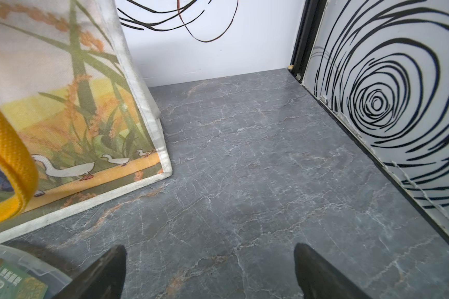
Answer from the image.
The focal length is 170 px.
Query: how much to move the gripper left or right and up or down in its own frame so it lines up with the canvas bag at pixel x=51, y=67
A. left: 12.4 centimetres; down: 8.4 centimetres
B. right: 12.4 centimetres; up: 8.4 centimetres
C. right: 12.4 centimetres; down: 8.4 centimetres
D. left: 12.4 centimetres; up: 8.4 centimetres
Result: D
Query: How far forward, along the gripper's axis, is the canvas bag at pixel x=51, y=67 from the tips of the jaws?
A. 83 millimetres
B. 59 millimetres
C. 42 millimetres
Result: A
